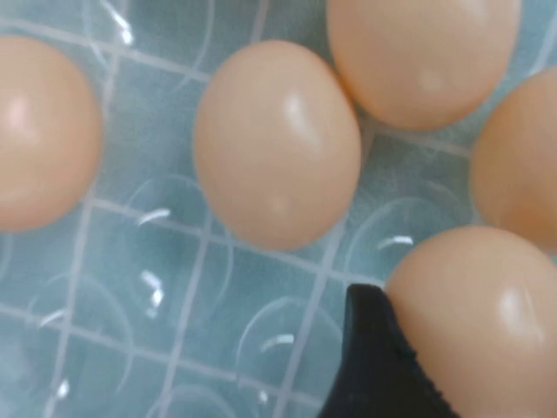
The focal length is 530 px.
Between the egg box located at x=175, y=288 and pixel x=340, y=133, which is further from where the shot was taken? Reply in plain English.
Between pixel x=340, y=133 and the egg box located at x=175, y=288, the object deeper in the scene is the egg box located at x=175, y=288.
camera to pixel x=64, y=147 distance pls
No need to be exact. Reply in plain English.
The depth at pixel x=64, y=147 is 133 mm.
Looking at this photo, what's the depth of pixel x=496, y=48? No need to be exact. Reply in plain English.
From where the picture was taken, pixel x=496, y=48 is about 109 mm away.
Distance of pixel x=276, y=192 from the lens? No need to be exact. Reply in plain English.
The distance from the camera to pixel x=276, y=192 is 118 mm.
i need the depth for pixel x=130, y=179
No need to be exact. Reply in plain English.
Relative to the camera, pixel x=130, y=179 sits at a depth of 167 mm.
what's the real distance the egg box located at x=175, y=288 to pixel x=340, y=133
No need to be exact. Reply in plain English.
The 3D distance between the egg box located at x=175, y=288 and pixel x=340, y=133 comes to 85 mm.
Tell me how far into the scene pixel x=61, y=170 sits, measured from the camera. No need to be exact. Reply in plain English.
The depth of pixel x=61, y=170 is 134 mm.
Give the depth of pixel x=439, y=348 relative to the camera. No need to be exact. Reply in plain English.
In this image, the depth of pixel x=439, y=348 is roughly 100 mm.
